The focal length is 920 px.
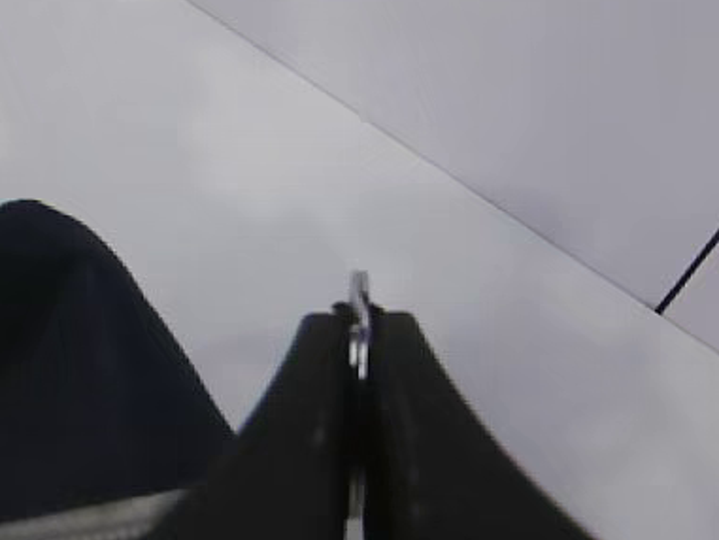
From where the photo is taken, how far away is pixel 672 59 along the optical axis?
0.373 meters

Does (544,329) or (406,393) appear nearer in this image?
(406,393)

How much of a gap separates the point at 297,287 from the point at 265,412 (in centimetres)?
32.0

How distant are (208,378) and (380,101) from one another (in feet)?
0.606

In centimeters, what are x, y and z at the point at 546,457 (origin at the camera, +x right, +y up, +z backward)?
(7.6, -7.6, -38.6)

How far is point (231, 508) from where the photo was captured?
0.077 meters

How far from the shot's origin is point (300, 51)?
49.8 centimetres

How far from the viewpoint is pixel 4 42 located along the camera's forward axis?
46.5cm

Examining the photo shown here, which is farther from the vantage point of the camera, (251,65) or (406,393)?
(251,65)

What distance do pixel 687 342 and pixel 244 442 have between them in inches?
15.43

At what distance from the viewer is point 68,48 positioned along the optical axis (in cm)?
47.3

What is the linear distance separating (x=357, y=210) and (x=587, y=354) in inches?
4.96

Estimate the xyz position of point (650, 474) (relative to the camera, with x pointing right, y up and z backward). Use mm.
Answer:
(119, -83, -393)

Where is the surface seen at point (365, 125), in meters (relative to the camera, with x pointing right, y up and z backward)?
(0.003, 0.077, -0.490)

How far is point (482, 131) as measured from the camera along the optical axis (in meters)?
0.453

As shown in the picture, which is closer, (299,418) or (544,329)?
(299,418)

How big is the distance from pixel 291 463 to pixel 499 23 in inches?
14.14

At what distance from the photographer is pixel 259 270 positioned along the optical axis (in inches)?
16.24

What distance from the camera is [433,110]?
46.5cm

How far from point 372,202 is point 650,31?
154mm

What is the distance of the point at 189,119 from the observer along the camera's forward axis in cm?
46.2
